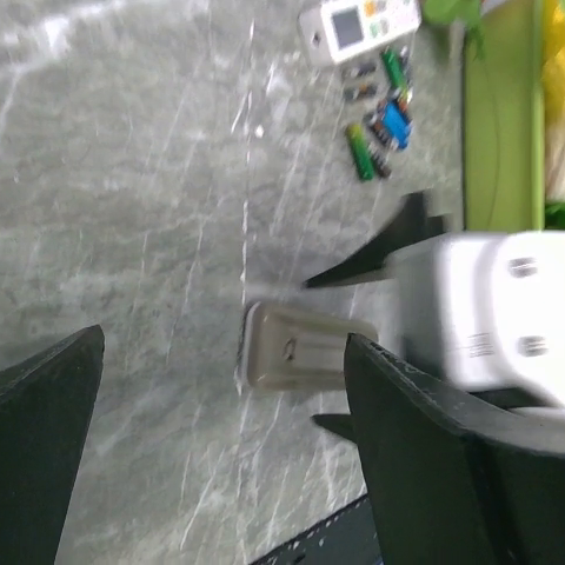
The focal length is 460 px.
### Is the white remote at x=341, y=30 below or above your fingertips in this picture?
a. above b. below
a

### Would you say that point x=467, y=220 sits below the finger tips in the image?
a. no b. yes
a

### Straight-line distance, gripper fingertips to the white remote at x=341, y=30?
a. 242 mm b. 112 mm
a

